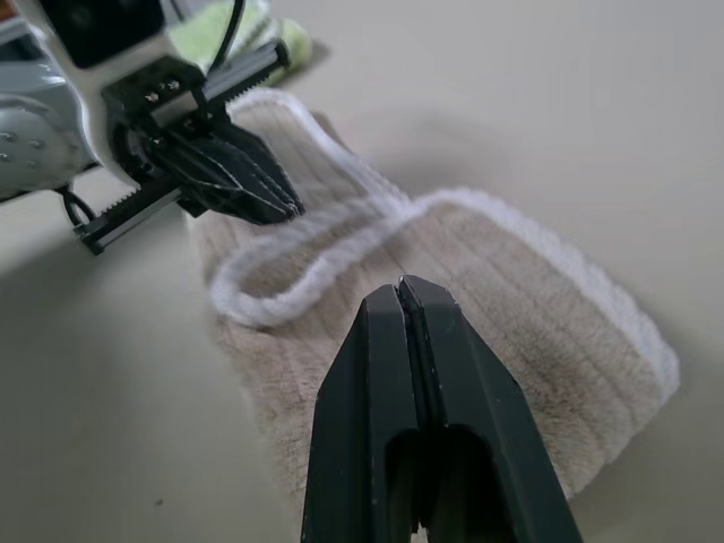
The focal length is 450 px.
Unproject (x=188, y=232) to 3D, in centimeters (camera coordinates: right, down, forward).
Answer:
(-10.3, -2.3, 27.4)

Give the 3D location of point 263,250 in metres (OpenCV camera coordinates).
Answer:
(-0.045, -0.009, 0.217)

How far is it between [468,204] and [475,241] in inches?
1.12

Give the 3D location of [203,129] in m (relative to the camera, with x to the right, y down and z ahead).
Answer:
(-0.068, -0.062, 0.199)

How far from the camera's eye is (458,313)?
0.247ft

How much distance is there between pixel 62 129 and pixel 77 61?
7.6 cm

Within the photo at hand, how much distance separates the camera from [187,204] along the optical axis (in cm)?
21.7

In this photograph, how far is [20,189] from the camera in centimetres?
24.8

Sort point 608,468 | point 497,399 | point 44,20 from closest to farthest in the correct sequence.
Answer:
point 497,399, point 608,468, point 44,20

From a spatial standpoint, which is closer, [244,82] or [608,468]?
[608,468]

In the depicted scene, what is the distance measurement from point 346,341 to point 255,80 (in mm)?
180

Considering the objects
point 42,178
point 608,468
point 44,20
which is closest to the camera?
point 608,468

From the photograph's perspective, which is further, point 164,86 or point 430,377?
point 164,86

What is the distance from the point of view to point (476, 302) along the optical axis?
0.533 ft

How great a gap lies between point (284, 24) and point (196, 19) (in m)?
0.102

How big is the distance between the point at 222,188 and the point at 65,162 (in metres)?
0.136

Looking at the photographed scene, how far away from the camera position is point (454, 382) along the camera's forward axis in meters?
0.062

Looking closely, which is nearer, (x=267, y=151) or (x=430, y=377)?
(x=430, y=377)

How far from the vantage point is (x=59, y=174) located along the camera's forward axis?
0.825 ft

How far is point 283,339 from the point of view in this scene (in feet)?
0.606

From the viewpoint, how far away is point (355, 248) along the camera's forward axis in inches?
8.02

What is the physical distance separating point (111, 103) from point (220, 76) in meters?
0.048

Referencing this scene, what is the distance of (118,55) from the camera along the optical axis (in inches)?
7.33
